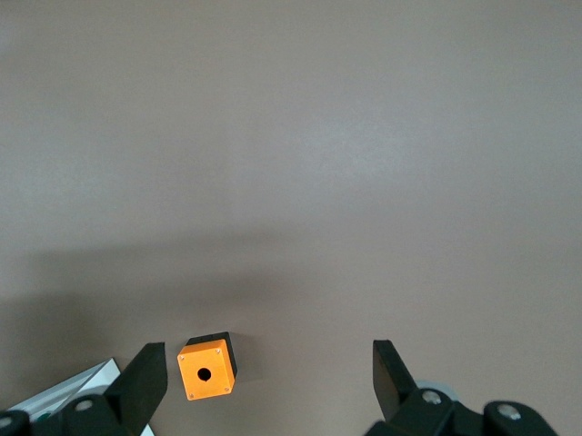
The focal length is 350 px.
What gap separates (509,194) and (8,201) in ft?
2.791

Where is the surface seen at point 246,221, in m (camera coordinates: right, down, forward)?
(-0.078, 0.003, 0.596)

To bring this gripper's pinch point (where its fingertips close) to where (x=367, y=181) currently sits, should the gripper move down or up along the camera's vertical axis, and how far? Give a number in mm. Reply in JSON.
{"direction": "up", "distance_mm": 123}

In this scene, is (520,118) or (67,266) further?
(67,266)

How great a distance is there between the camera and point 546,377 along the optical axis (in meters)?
0.617

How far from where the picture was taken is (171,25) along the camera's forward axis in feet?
1.849

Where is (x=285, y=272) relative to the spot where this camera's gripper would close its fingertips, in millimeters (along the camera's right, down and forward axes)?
(-2, 32, 441)

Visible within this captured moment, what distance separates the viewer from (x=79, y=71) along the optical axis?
1.883 ft

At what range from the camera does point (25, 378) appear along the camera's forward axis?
2.067 ft

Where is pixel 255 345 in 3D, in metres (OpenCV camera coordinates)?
(-0.067, 0.223, 0.619)

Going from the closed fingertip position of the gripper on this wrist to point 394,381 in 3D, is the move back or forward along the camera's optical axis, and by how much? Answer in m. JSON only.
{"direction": "back", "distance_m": 0.048}

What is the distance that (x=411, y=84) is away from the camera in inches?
22.36

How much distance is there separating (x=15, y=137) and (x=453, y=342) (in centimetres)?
82.8

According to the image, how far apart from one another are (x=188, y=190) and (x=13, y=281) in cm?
35.4

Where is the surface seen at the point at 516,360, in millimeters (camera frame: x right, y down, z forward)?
(394, 249, 614)

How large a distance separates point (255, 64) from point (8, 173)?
0.458 m

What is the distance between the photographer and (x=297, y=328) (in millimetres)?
615

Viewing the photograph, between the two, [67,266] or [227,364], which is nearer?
[227,364]

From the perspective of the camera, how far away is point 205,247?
0.602 meters

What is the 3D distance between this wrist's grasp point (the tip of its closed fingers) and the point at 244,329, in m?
0.477

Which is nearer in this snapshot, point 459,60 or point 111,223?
point 459,60

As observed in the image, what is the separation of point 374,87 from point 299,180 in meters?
0.193

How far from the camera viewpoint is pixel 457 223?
59.1cm

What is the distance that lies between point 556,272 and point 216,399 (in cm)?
63.5

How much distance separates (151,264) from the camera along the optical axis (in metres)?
0.606
